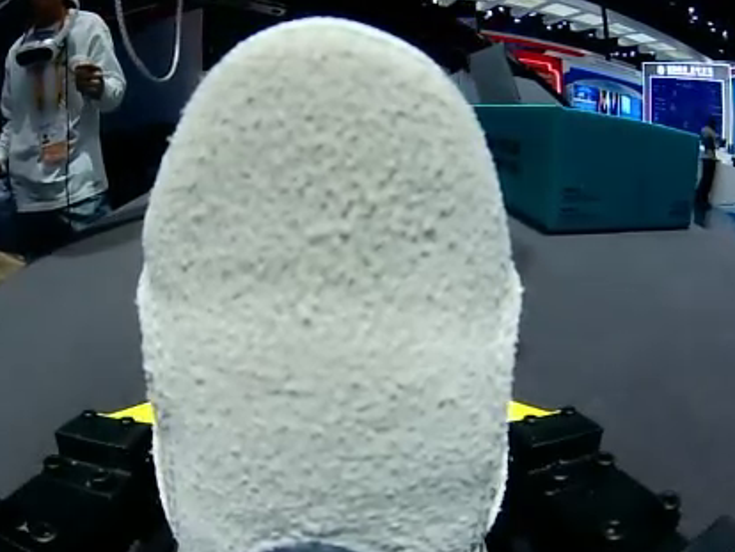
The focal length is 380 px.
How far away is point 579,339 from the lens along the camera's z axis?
20.2 cm

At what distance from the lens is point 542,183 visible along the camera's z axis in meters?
0.388

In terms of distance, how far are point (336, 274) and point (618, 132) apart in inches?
17.60

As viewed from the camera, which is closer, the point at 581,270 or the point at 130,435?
the point at 130,435

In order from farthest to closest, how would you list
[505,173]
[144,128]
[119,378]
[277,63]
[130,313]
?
[144,128], [505,173], [130,313], [119,378], [277,63]

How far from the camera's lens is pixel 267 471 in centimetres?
4.7

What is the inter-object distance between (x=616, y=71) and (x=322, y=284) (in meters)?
7.316

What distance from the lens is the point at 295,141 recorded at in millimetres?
49

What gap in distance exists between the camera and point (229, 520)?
47mm

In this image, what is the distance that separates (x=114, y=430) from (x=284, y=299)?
2.24 inches

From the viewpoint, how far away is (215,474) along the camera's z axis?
4.8cm

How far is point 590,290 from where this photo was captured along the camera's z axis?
26.0 centimetres

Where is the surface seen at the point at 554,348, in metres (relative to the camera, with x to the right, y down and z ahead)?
(0.109, 0.042, 0.196)

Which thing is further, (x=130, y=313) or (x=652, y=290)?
(x=652, y=290)

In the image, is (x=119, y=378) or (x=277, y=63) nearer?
(x=277, y=63)

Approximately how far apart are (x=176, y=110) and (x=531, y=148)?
8.375ft

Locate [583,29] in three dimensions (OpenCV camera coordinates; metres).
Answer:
(3.812, -4.065, 4.588)

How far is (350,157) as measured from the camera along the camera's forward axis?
5.0 cm

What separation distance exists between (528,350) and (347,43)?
0.191 m

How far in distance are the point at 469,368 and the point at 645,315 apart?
0.252m

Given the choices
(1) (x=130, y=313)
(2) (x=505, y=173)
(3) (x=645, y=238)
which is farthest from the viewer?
(2) (x=505, y=173)

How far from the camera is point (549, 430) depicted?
0.240 feet

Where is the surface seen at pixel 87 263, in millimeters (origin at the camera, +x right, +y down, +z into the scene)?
(-295, -10, 320)
